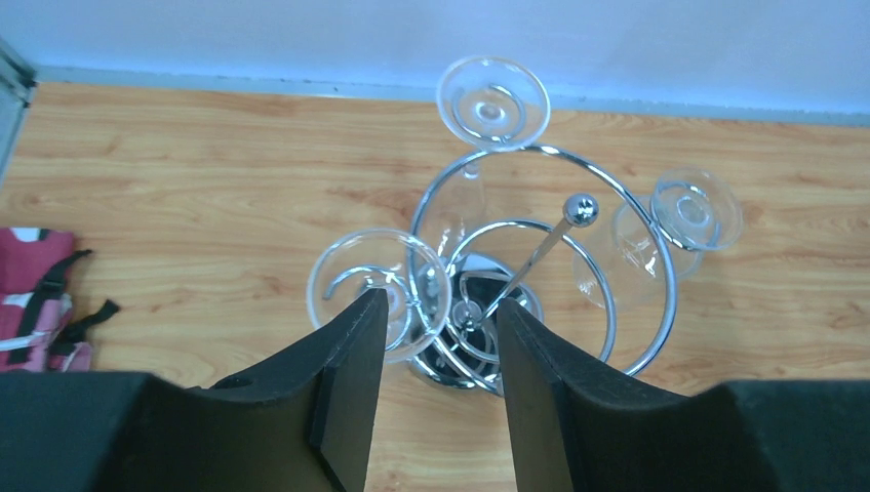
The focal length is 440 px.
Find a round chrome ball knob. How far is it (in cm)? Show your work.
Position in the image: (581, 205)
Endpoints: (563, 210), (598, 210)
Span in the image = 598 − 563 = 35 px
True span ≈ 1.3 cm
Depth = focal length × true span ÷ span in the image = 440 × 1.3 ÷ 35 = 16.3 cm
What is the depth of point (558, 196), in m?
0.53
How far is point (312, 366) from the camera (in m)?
0.09
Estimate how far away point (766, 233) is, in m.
0.54
